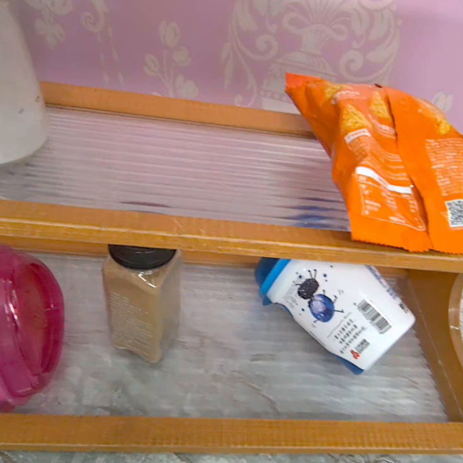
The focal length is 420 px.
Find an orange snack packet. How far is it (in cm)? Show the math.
Pixel: (347, 111)
Edge pixels: (331, 82), (407, 249)
Size in the image = √((407 - 331)² + (249 - 82)²) = 183 px
Physical size ≈ 11.3 cm
Distance = focal length × physical size / size in the image = 420 × 11.3 / 183 = 25.9 cm
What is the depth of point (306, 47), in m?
0.435
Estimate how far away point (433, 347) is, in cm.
38.0
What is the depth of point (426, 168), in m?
0.265
